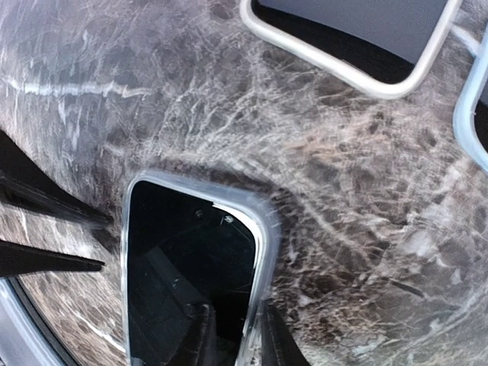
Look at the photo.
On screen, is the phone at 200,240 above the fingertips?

yes

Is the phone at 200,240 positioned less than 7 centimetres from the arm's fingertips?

yes

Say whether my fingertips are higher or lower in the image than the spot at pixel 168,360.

higher

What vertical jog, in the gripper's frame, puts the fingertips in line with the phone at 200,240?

2.0 centimetres up

